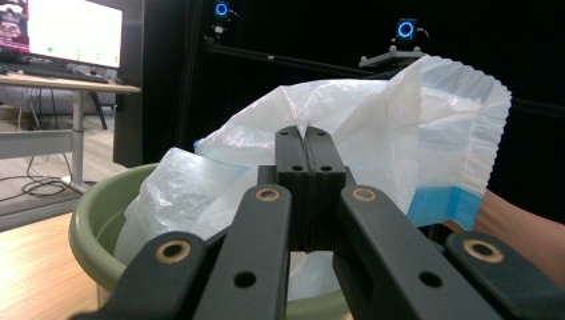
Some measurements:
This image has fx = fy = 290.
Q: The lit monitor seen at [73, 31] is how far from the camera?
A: Around 1.58 metres.
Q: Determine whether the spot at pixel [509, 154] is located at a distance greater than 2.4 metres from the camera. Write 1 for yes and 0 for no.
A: 0
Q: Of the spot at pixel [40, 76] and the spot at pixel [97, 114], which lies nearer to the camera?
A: The spot at pixel [40, 76].
